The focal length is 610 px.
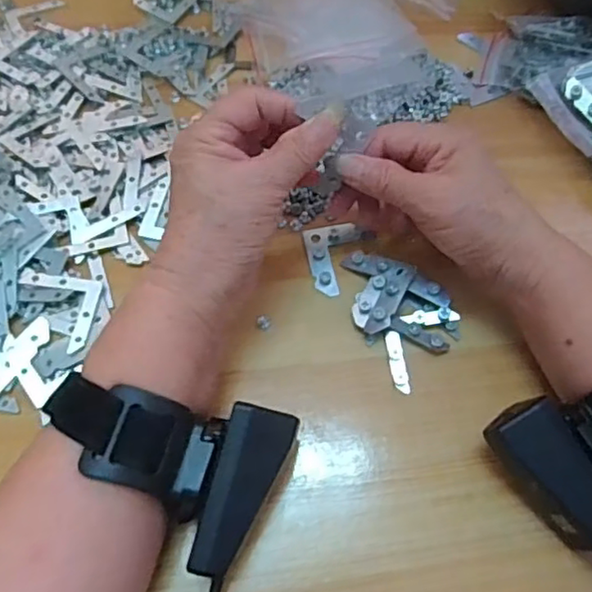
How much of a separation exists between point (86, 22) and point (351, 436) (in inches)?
14.26

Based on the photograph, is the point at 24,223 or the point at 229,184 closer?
the point at 229,184

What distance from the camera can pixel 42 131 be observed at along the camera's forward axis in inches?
16.07

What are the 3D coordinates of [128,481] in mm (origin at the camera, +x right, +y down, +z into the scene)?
(-63, 70, 254)

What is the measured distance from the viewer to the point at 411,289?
345mm

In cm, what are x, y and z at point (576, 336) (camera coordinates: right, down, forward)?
(13.4, 1.9, 28.2)

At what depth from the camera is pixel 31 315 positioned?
1.149 ft

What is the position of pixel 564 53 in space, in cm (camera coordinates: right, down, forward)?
(19.8, -17.9, 41.6)

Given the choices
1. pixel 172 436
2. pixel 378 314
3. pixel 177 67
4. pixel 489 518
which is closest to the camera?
pixel 172 436

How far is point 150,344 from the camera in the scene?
266 mm

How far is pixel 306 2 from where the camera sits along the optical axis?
0.453 metres

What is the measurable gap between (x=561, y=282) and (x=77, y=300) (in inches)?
10.10

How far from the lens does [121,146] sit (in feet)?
1.314

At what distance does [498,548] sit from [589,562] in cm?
4.2

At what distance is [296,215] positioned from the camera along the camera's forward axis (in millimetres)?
376

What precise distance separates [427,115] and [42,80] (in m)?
0.267

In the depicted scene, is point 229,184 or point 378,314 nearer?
point 229,184

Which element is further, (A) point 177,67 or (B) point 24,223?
(A) point 177,67

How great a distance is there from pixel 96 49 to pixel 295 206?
0.198 m

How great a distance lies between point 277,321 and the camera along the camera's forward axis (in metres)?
0.347

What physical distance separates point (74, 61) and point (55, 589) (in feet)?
1.104

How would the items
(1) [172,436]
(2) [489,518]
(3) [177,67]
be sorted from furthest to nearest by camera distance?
(3) [177,67]
(2) [489,518]
(1) [172,436]

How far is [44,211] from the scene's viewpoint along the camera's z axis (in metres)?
0.374
